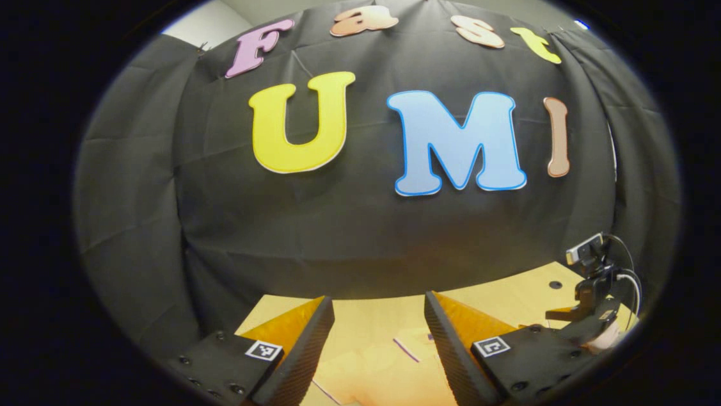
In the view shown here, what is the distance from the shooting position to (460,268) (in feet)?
1.91

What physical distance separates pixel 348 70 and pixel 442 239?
2.301 feet

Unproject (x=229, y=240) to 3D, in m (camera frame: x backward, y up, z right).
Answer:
(-0.632, -0.153, -0.483)

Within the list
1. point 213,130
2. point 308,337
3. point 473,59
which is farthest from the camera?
point 213,130

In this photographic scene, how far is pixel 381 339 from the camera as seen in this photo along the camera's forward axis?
0.43 meters

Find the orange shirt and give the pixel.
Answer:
(383, 380)

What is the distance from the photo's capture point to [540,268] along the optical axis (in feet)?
1.83

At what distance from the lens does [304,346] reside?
7.7 centimetres

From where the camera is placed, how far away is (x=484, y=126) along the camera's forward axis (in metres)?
0.51

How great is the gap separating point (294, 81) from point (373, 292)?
87.1cm

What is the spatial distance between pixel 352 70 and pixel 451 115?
1.221 feet

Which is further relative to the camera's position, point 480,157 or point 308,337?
point 480,157

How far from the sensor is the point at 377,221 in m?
0.59

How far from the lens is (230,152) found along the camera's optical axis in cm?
59.2

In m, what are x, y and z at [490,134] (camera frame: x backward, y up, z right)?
(-0.507, 0.245, 0.396)

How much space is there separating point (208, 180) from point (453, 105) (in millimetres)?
891

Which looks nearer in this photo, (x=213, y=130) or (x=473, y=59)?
(x=473, y=59)

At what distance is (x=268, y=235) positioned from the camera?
0.62 metres
